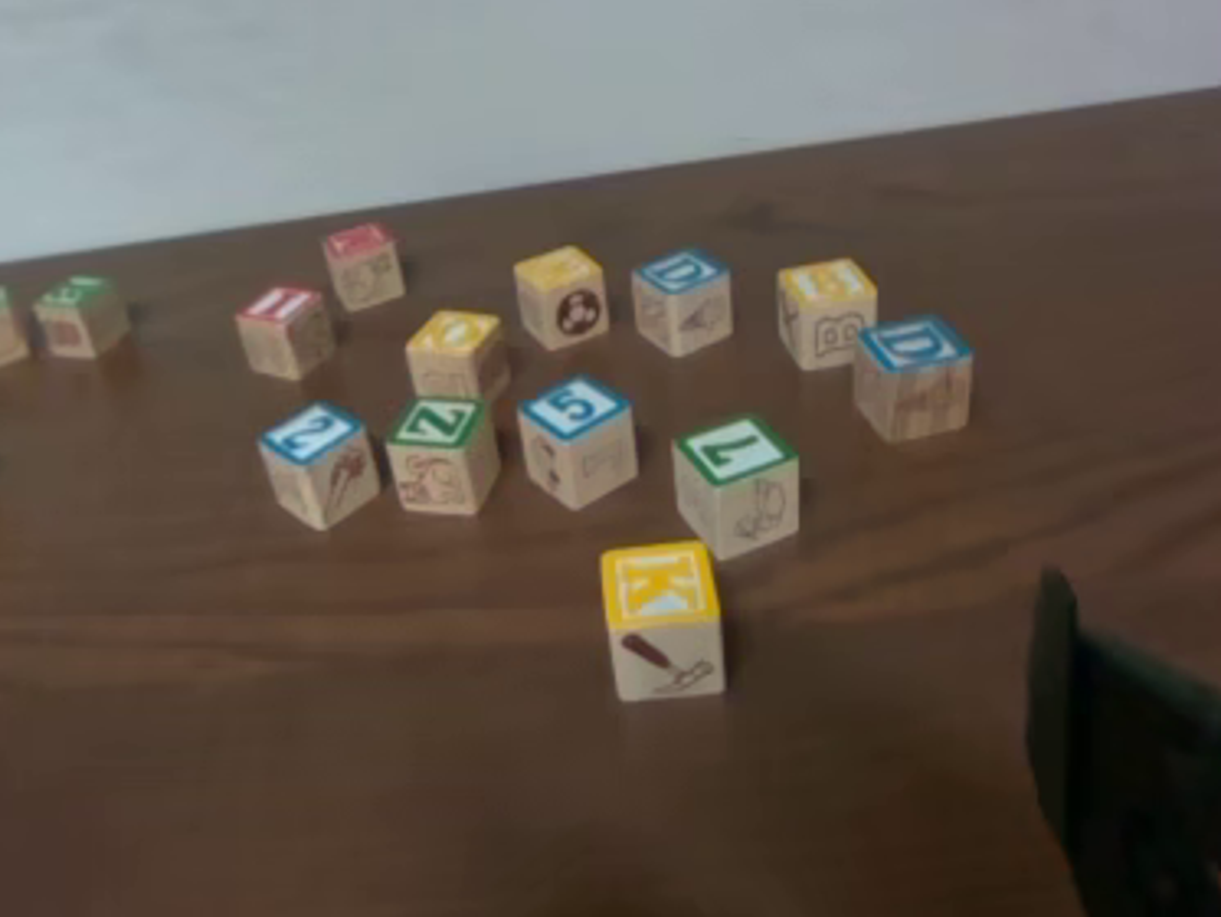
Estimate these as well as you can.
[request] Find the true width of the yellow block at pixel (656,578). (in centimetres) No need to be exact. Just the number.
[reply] 3
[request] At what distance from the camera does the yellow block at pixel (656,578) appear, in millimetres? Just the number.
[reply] 298
